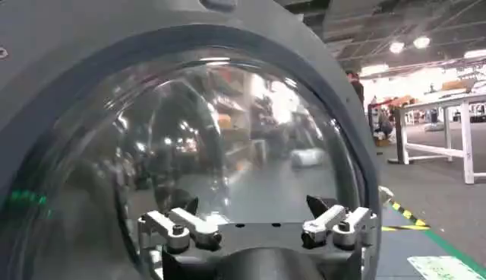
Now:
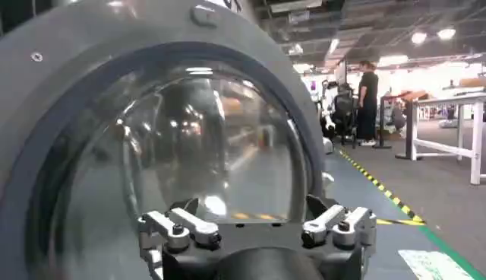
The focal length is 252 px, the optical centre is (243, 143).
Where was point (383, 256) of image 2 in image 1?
[393, 265]
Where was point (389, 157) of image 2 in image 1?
[382, 163]
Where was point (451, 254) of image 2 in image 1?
[461, 257]
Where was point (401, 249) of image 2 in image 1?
[410, 257]
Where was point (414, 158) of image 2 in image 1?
[407, 162]
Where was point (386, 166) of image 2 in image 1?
[380, 172]
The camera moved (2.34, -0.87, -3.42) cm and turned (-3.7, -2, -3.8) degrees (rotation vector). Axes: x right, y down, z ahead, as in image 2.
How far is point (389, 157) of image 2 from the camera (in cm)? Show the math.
In image 1: (382, 163)
Lens distortion: small
Corrected for the turn = (382, 163) rotated by (3.7, 2, 3.8) degrees = (392, 157)
Disparity in x = 392 − 389 = 3 px, too small to triangulate
Depth ≈ 404.9 cm
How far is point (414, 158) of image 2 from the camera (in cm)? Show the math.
In image 1: (407, 162)
Lens distortion: small
Corrected for the turn = (407, 162) rotated by (3.7, 2, 3.8) degrees = (418, 157)
Disparity in x = 418 − 414 = 4 px, too small to triangulate
Depth ≈ 370.4 cm
